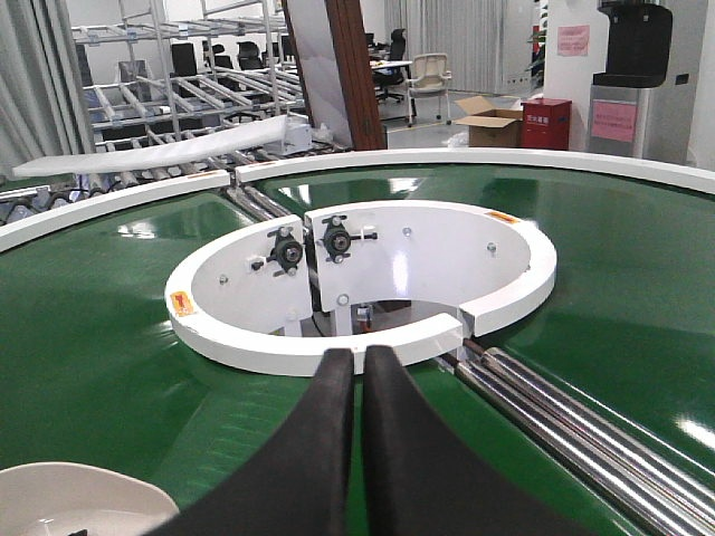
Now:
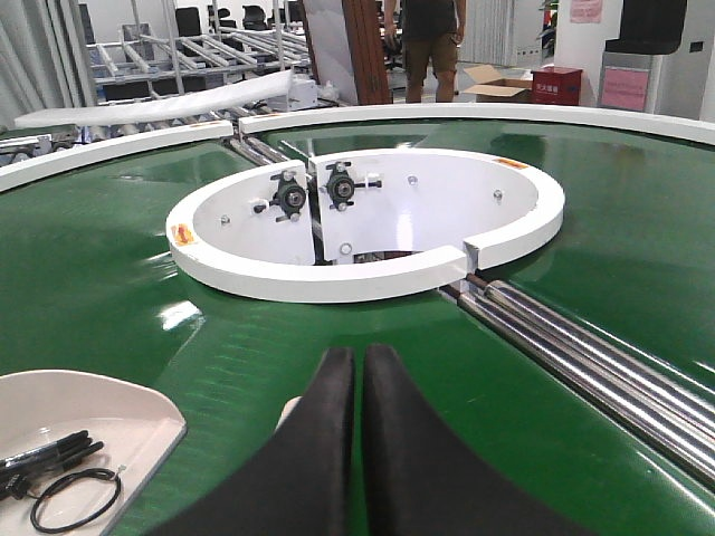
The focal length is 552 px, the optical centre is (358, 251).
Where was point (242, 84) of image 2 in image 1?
[238, 129]
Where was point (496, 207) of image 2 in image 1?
[490, 259]
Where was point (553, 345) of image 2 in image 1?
[549, 421]
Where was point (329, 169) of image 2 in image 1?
[325, 223]
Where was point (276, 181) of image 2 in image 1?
[273, 237]
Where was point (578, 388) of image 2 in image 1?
[575, 469]
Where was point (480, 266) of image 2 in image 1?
[476, 333]
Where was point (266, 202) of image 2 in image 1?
[263, 259]
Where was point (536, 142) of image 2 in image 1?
[527, 187]
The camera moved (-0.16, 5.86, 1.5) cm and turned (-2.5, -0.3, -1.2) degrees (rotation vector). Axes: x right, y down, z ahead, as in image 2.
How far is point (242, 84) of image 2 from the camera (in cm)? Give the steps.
Same point in image 1: (238, 129)
Lens distortion: small
Corrected for the turn = (238, 129) rotated by (2.5, 0.3, 1.2) degrees = (243, 101)
Disparity in y = 101 − 84 = 17 px
Pixels from centre = 101 − 251 = -150 px
Depth = (focal length × move down − pixels from centre × move ahead) ÷ disparity = (552 × 5.86 − (-150) × 1.5) ÷ 17 = (3234.72 − (-225)) ÷ 17 = 3459.72 ÷ 17 = 203.5 cm
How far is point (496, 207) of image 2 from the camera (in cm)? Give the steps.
Same point in image 1: (490, 259)
Lens distortion: small
Corrected for the turn = (490, 259) rotated by (2.5, 0.3, 1.2) degrees = (493, 238)
Disparity in y = 238 − 207 = 31 px
Pixels from centre = 238 − 251 = -13 px
Depth = (focal length × move down − pixels from centre × move ahead) ÷ disparity = (552 × 5.86 − (-13) × 1.5) ÷ 31 = (3234.72 − (-19.5)) ÷ 31 = 3254.22 ÷ 31 = 105.0 cm
